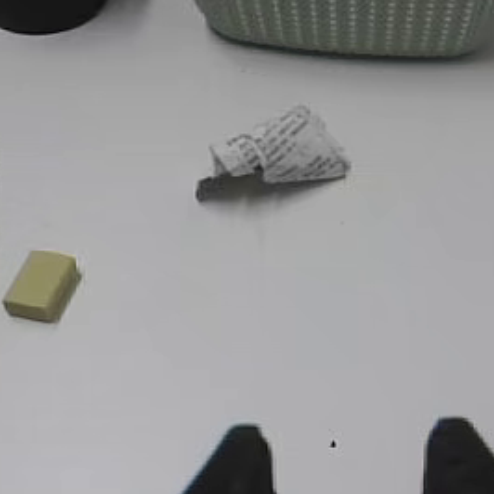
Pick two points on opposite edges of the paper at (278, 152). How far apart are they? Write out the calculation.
Real span ≈ 3.0 cm
Endpoints: (275, 118), (282, 181)
Span in pixels = √((282 − 275)² + (181 − 118)²) = 63 px
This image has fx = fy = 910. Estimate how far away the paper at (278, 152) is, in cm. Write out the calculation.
Distance from the camera = focal length × real span ÷ span in pixels = 910 × 3.0 ÷ 63 = 43.3 cm
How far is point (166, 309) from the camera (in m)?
0.404
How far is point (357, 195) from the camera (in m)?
0.448
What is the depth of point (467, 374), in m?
0.386
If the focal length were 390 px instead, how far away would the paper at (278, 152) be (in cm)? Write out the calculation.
Distance from the camera = focal length × real span ÷ span in pixels = 390 × 3.0 ÷ 63 = 18.6 cm
